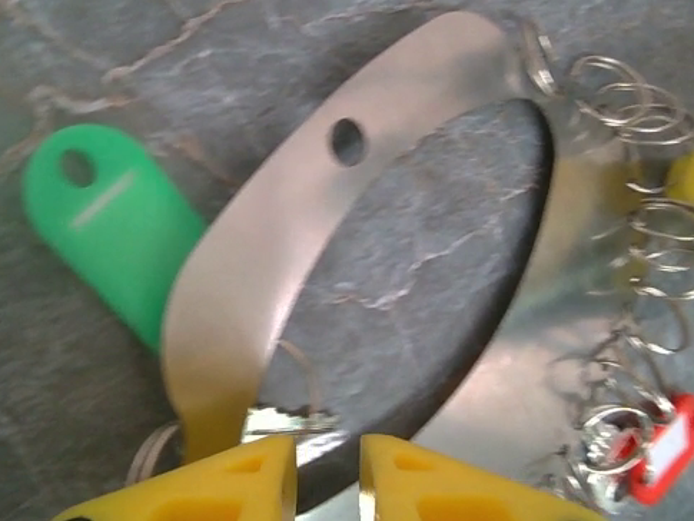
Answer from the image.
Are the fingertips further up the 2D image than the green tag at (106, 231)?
No.
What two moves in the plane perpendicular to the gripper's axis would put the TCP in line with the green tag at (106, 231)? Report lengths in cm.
Go 3.5 cm to the left and 3.7 cm up.
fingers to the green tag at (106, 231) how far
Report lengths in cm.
That's about 5.2 cm.
